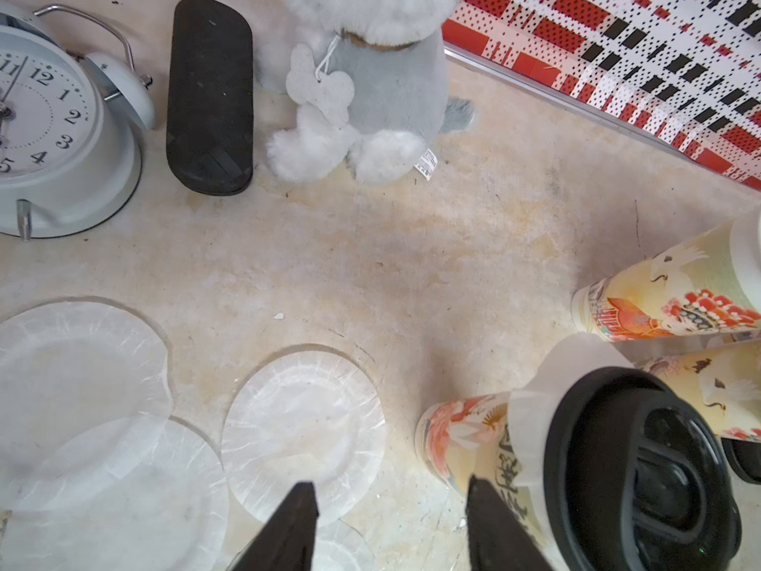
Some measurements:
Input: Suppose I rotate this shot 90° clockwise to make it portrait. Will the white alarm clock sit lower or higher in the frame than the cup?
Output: higher
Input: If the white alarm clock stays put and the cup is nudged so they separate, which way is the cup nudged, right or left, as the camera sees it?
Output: right
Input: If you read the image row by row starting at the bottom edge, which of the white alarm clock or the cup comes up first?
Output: the cup
